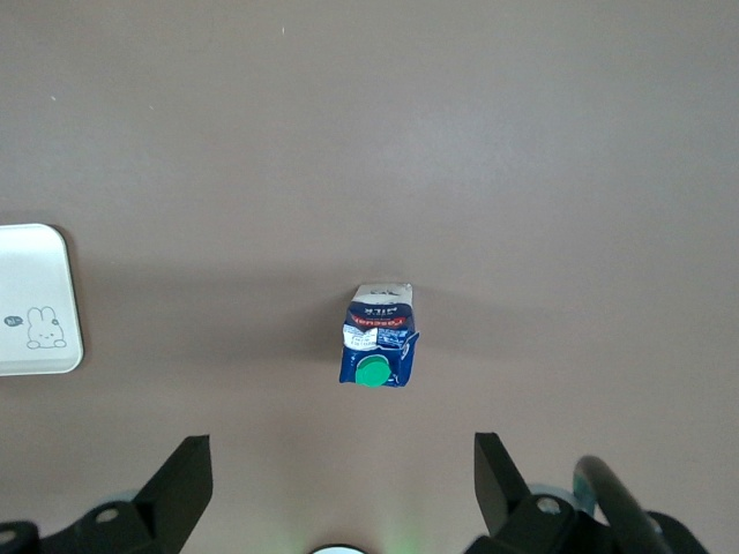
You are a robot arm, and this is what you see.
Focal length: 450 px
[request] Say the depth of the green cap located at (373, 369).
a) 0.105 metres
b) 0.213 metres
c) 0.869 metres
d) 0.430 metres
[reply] d) 0.430 metres
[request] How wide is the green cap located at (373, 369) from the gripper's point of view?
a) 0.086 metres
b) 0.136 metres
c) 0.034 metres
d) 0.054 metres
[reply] c) 0.034 metres
